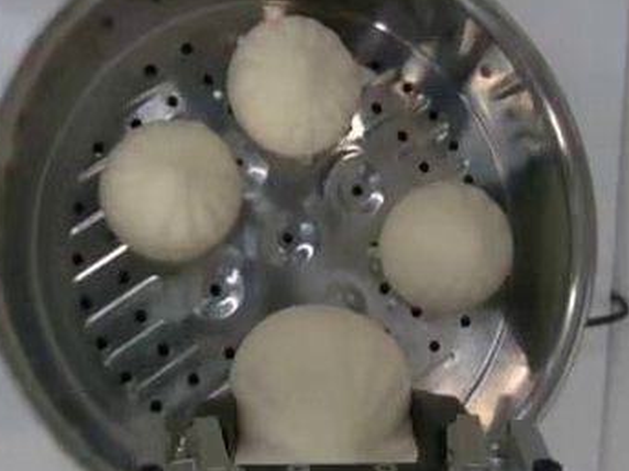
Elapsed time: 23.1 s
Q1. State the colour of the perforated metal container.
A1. The perforated metal container is silver.

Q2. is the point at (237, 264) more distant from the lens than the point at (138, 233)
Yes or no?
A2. Yes

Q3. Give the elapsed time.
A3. 23.1 s

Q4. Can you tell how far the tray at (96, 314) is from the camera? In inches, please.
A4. 12.9 inches

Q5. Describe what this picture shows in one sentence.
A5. A gripper holds one pale, round bun over a shiny perforated metal steamer that has three more buns in it.

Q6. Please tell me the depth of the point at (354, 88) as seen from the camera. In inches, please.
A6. 13.4 inches

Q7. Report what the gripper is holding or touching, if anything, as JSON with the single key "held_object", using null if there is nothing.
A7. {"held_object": "bun"}

